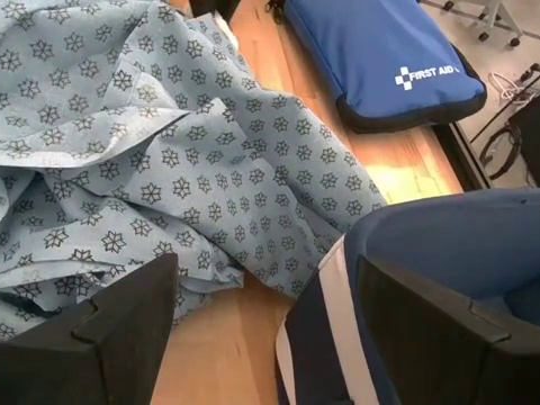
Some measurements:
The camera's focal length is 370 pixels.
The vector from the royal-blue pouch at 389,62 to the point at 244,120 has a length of 21.9 centimetres.
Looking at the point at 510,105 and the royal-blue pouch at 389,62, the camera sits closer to the royal-blue pouch at 389,62.
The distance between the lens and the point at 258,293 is 25.1 centimetres.
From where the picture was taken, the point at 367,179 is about 22.2 centimetres away.
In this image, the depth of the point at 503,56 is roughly 270.2 centimetres.
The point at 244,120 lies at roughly 21.5 centimetres from the camera.
